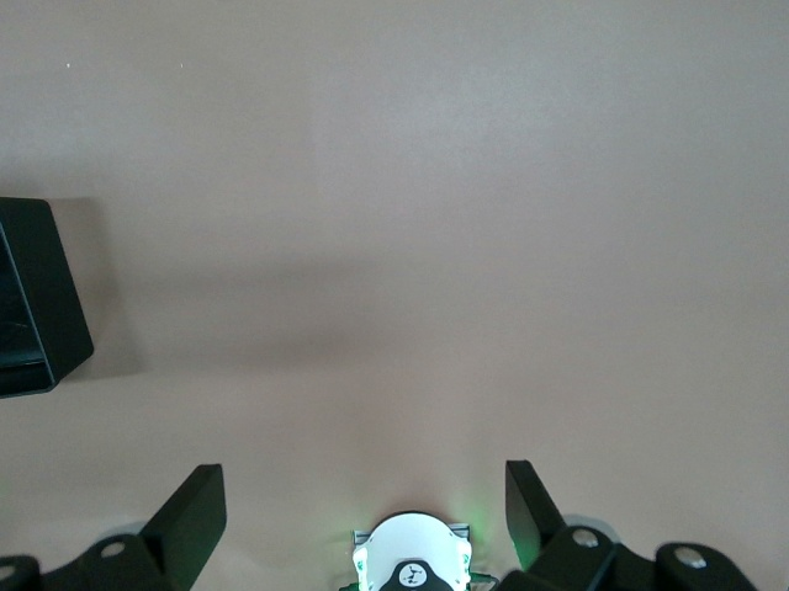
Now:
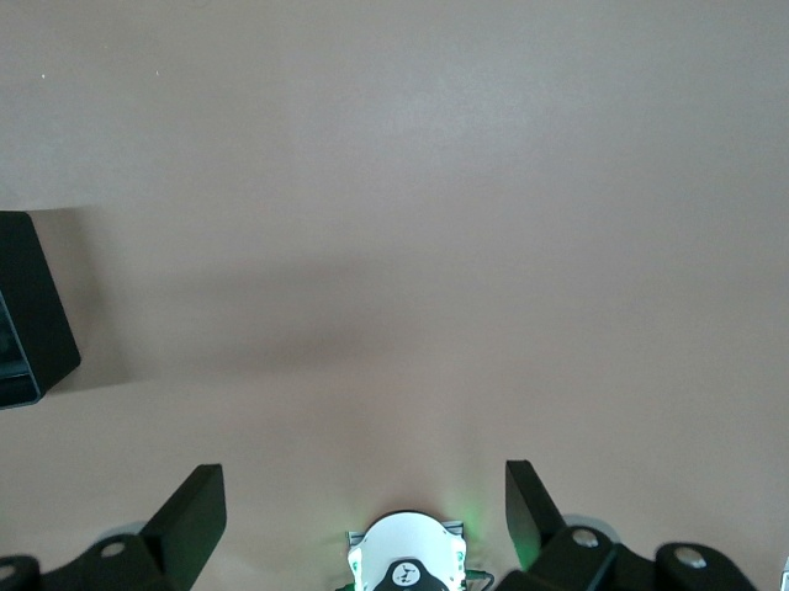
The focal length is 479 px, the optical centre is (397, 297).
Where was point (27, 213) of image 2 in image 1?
[46, 201]
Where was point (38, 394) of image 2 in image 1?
[52, 382]
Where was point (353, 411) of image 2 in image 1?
[363, 410]
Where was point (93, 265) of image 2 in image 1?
[109, 255]
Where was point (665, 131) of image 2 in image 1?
[686, 139]
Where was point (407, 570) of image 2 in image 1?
[414, 571]
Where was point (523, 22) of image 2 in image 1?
[549, 26]
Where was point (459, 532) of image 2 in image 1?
[465, 535]
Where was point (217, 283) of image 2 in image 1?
[233, 277]
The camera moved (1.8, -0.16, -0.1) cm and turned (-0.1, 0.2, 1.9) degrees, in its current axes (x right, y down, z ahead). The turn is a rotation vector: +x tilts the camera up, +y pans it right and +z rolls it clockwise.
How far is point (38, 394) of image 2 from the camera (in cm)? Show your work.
Match in image 1: (52, 382)
Lens distortion: small
Without the rotation = (52, 382) rotated by (0.1, -0.2, -1.9) degrees = (53, 393)
Parallax in x = 53 - 38 = 15 px
Pixels from centre = 53 - 397 = -344 px
Depth = (focal length * move right - pixels from centre * move ahead) / parallax = (479 * 1.8 - (-344) * (-0.1)) / 15 = (862.2 - 34.4) / 15 = 827.8 / 15 = 55.2 cm
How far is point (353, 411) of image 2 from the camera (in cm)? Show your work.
Match in image 1: (363, 410)
Lens distortion: small
Without the rotation = (363, 410) rotated by (0.1, -0.2, -1.9) degrees = (365, 410)
Parallax in x = 365 - 353 = 12 px
Pixels from centre = 365 - 397 = -32 px
Depth = (focal length * move right - pixels from centre * move ahead) / parallax = (479 * 1.8 - (-32) * (-0.1)) / 12 = (862.2 - 3.2) / 12 = 859 / 12 = 71.6 cm
